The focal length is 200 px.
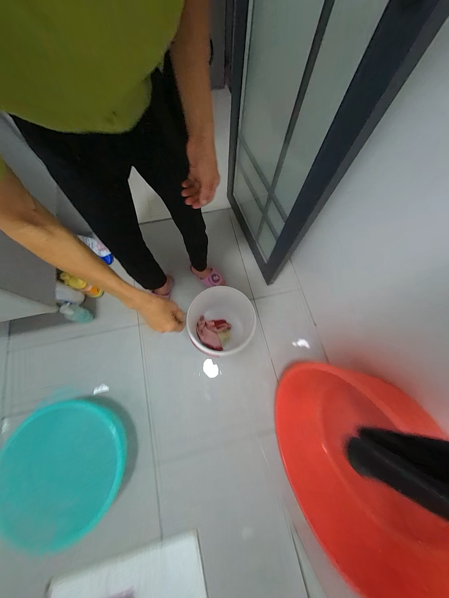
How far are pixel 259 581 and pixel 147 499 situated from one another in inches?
20.00

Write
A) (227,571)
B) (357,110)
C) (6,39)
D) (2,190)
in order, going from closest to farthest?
1. (6,39)
2. (2,190)
3. (357,110)
4. (227,571)

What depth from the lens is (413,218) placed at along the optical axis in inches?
17.11

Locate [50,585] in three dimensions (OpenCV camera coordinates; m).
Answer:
(-0.644, 1.062, 0.743)

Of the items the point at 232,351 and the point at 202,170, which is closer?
the point at 202,170

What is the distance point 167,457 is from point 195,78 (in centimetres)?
123.1

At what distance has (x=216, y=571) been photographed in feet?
2.49

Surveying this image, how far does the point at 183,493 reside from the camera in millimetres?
865

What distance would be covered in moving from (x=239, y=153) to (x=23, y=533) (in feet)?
5.24

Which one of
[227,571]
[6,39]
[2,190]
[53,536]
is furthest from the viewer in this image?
[227,571]

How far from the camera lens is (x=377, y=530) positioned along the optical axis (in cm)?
64.4

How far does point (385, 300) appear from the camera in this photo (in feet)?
1.88

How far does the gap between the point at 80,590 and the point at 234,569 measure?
2.028ft

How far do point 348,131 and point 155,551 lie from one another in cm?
145.2

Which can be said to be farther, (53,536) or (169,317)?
(53,536)

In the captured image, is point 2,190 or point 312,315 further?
point 312,315

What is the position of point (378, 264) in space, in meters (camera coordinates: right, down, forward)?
(0.437, -0.099, 0.569)

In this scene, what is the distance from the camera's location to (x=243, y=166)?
3.026 ft

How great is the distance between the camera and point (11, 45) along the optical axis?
18.4 cm

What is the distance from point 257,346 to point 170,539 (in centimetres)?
83.1

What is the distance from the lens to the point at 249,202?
0.97 metres

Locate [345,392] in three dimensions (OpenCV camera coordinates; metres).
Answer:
(0.518, 0.403, 0.862)

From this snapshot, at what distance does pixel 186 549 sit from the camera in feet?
2.56
